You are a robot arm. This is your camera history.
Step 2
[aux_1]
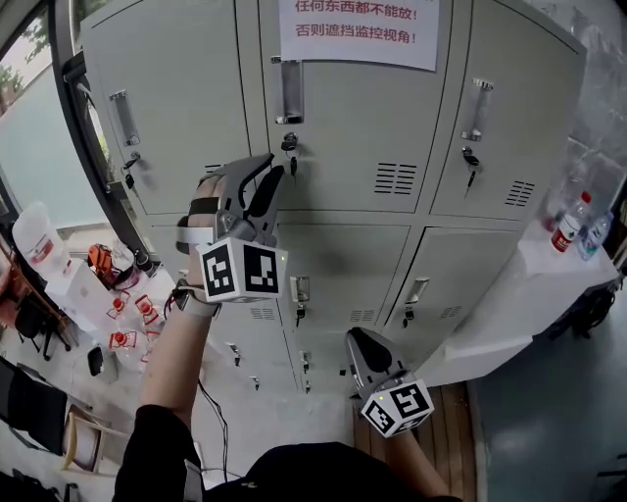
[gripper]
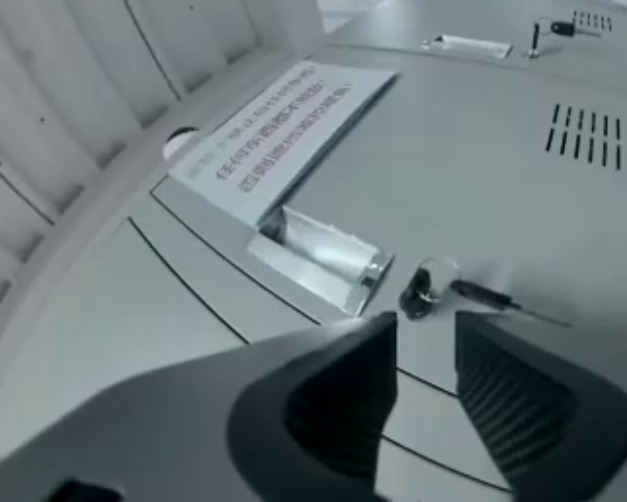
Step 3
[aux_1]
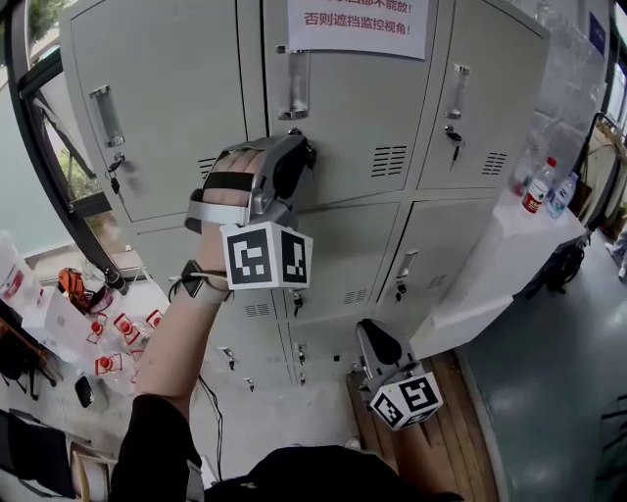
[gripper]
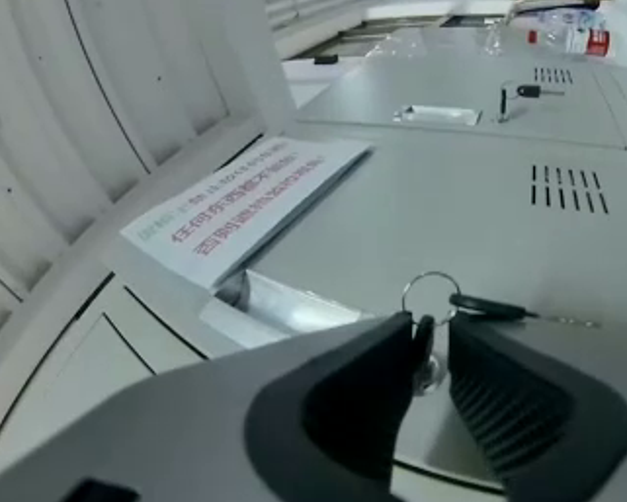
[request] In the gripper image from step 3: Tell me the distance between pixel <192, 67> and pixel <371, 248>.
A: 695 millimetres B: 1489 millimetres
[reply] B
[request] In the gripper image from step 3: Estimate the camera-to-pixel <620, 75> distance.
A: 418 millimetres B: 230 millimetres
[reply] B
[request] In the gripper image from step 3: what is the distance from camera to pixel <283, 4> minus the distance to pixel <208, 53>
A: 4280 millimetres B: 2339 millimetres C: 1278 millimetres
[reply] B
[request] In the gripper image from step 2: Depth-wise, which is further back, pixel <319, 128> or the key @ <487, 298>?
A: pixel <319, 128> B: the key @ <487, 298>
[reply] A
